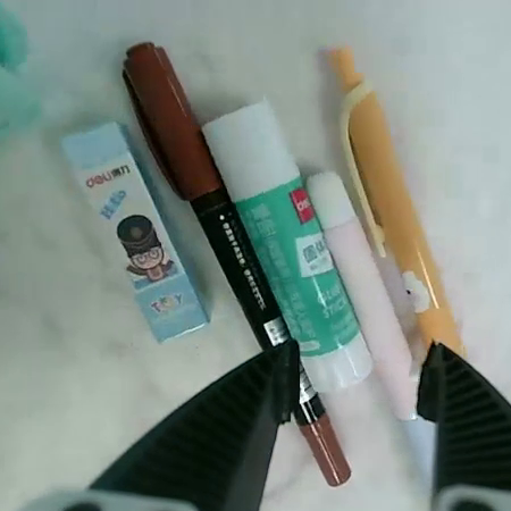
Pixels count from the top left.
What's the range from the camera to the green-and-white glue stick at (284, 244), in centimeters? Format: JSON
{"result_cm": 14.4}
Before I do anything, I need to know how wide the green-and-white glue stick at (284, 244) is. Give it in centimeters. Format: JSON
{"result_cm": 2.0}
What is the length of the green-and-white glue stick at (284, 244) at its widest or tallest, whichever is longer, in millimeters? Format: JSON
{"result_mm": 87}
